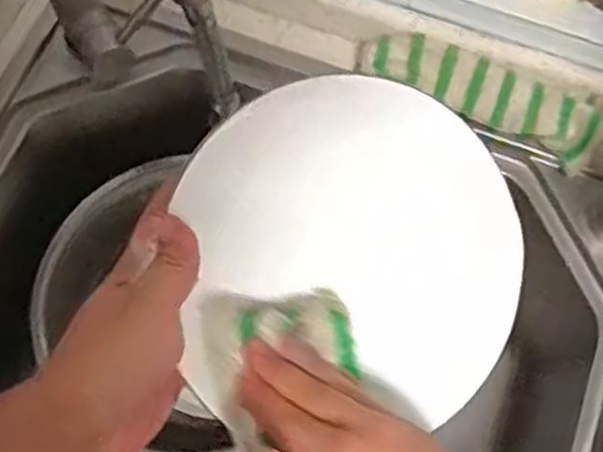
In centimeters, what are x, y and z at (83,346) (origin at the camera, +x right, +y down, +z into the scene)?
(-10.1, 5.6, 33.5)

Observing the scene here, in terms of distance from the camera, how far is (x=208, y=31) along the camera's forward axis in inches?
15.70

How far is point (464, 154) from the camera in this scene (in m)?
0.404

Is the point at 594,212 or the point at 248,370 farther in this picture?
the point at 594,212

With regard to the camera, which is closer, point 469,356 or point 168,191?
point 168,191

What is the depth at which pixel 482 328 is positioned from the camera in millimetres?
410

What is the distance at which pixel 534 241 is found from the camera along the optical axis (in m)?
0.704

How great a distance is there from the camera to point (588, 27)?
60.1cm

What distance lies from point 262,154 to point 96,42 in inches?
11.97

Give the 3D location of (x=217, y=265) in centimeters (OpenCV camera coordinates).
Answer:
(-4.3, 2.1, 37.2)

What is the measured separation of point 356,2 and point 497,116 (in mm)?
162

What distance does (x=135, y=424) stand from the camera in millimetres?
358

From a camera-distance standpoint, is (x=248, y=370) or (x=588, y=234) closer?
(x=248, y=370)

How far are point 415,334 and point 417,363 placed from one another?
0.67 inches

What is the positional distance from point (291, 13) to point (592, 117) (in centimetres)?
28.2

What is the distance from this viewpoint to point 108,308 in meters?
0.340

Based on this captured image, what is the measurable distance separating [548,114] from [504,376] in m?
0.261

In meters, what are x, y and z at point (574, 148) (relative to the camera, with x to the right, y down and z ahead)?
(0.235, -0.067, 0.613)

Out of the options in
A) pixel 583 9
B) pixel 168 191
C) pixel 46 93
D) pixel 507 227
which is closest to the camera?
pixel 168 191

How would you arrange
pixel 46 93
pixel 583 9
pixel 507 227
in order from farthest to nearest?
1. pixel 46 93
2. pixel 583 9
3. pixel 507 227

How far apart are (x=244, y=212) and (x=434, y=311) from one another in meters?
0.126

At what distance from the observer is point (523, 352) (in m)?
0.698

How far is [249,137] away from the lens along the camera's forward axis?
361mm
